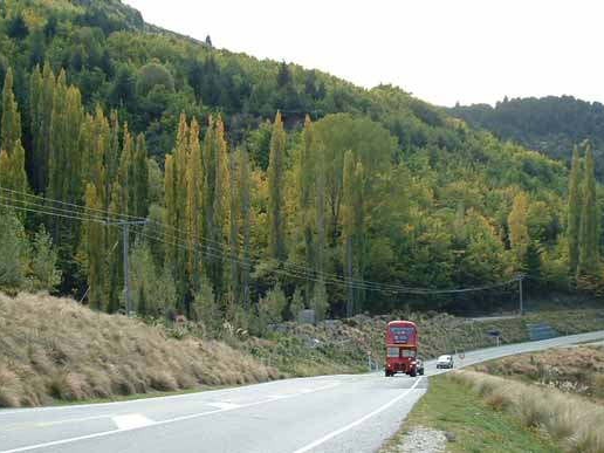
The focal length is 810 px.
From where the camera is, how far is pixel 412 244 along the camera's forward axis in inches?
3128

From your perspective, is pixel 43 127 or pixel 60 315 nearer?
pixel 60 315

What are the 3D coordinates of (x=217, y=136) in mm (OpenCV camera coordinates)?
(-6289, -6679, 59937)

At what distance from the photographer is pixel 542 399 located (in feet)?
66.7

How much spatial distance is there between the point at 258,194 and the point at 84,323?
5153 centimetres

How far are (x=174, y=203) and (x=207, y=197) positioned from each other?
3.03 m

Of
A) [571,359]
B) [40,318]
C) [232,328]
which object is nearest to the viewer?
[40,318]

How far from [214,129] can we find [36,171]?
47.0 feet

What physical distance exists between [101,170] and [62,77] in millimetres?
9044

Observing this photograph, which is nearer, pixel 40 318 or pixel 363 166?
pixel 40 318

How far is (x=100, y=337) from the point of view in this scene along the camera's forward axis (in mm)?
26171

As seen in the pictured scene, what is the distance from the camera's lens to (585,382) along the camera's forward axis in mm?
46295

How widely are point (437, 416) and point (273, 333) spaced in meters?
33.9

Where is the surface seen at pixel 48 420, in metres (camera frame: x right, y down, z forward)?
(-3.87, 2.96, 12.25)

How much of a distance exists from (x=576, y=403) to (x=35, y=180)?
5135cm

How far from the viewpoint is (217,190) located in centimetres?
5916

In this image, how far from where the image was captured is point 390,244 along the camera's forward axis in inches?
2907

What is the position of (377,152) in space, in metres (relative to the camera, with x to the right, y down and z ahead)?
(6.58, -6.44, 71.16)

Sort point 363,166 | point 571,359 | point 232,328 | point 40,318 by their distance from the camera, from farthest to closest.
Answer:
point 363,166, point 571,359, point 232,328, point 40,318

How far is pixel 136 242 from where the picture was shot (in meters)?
54.4

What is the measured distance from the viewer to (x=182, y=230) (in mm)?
56173

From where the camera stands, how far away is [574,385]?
1678 inches

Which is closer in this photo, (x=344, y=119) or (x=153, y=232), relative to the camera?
(x=153, y=232)
